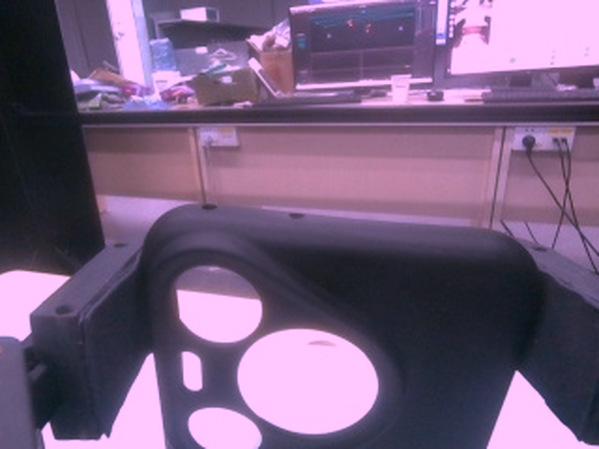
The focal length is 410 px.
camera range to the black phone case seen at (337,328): 8 cm
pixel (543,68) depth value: 164 cm
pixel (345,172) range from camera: 163 cm
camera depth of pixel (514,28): 161 cm
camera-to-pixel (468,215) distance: 159 cm
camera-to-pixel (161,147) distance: 177 cm
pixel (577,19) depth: 155 cm
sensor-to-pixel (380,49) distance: 175 cm
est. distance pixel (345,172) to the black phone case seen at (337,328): 157 cm
